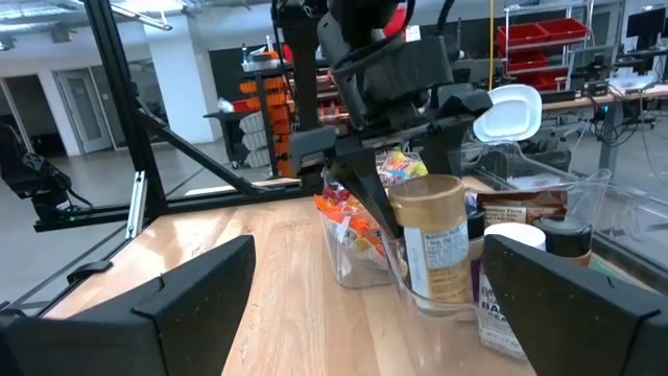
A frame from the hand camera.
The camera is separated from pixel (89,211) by 79.1 centimeters.
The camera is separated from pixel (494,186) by 67.0 centimeters.
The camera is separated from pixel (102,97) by 505.8 centimeters.
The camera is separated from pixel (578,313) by 6.9 centimeters.
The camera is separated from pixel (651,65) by 399.3 centimeters.
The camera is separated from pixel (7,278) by 255.1 centimeters.
